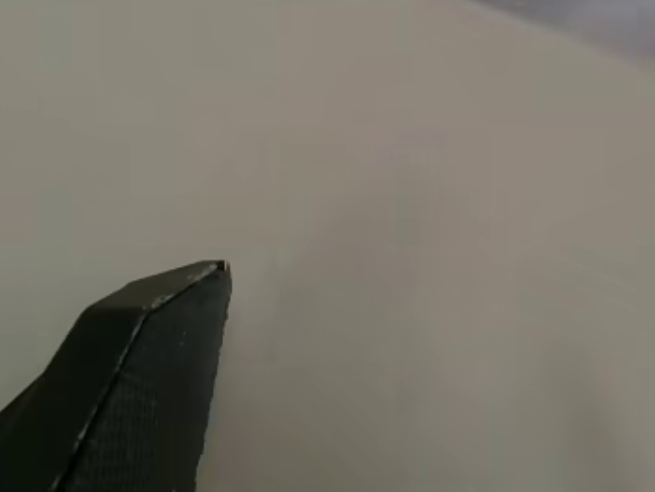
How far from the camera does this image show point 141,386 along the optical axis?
72 millimetres

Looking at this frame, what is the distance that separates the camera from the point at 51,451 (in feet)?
0.203

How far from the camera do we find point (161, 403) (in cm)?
7.7

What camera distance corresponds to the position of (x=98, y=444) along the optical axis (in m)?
0.064

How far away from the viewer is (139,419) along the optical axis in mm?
72

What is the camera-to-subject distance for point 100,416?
65 millimetres

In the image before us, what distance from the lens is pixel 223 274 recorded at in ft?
0.331

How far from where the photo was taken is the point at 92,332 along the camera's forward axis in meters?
0.073

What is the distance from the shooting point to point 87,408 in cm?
6.5

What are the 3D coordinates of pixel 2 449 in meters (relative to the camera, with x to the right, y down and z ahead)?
(-0.026, 0.017, 0.062)
